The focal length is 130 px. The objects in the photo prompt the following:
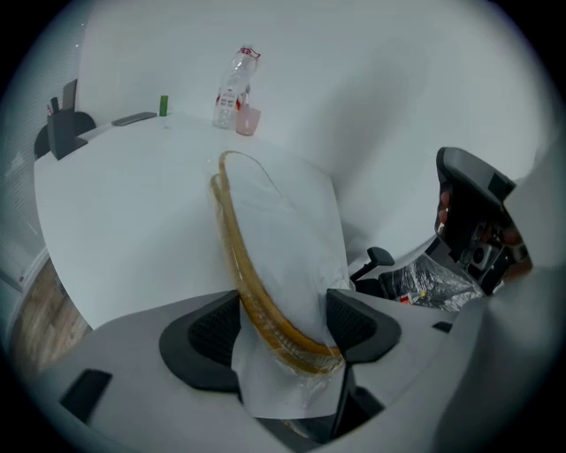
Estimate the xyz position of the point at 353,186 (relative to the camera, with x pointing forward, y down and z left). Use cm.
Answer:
(49.1, -15.9, -28.0)

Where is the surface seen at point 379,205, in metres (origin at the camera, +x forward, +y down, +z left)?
(0.513, -0.089, -0.423)

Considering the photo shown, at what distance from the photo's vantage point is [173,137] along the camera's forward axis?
9.64 inches

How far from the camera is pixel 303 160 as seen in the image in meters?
0.46

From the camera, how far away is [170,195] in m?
0.15

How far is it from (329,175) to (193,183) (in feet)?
1.49

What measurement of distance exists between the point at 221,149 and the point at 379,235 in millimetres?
771

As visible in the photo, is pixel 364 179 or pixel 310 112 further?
pixel 364 179

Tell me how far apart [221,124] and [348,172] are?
1.616 feet

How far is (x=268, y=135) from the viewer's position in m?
0.44

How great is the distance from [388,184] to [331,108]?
35.9cm

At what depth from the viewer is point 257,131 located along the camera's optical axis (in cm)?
43.7

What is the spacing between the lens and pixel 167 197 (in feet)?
0.48

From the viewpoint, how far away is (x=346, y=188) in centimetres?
50.4

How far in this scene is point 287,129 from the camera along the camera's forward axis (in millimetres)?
414

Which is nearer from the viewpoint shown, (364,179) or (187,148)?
(187,148)

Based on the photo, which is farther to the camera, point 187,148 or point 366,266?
point 366,266
